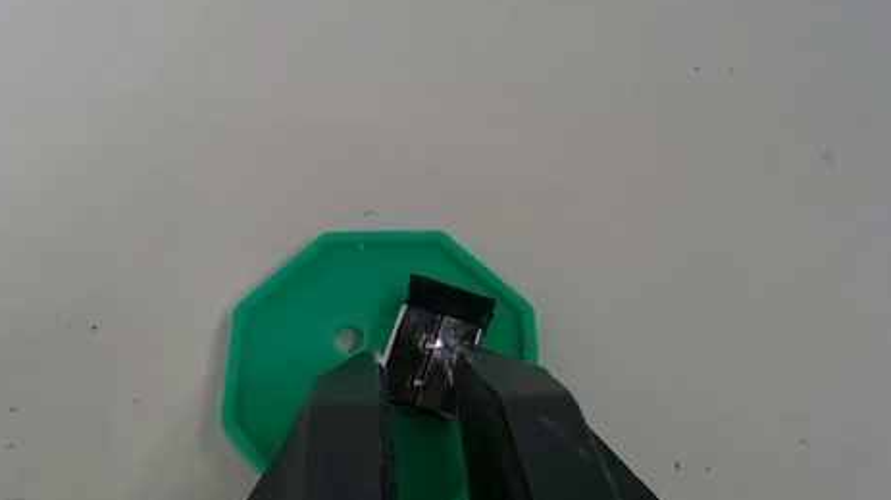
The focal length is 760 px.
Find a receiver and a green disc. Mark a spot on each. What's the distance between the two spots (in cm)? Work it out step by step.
Receiver: at (430, 349), depth ≈ 10.9 cm
Green disc: at (281, 347), depth ≈ 11.7 cm
Difference across the image ≈ 2.2 cm
Depth difference = 11.7 - 10.9 = 0.8 cm
Straight-line distance = √(difference across the image² + depth difference²) = √(2.2² + 0.8²) = 2.3 cm
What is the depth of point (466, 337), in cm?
11.0
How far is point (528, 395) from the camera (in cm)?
7.7
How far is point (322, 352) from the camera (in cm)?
11.6
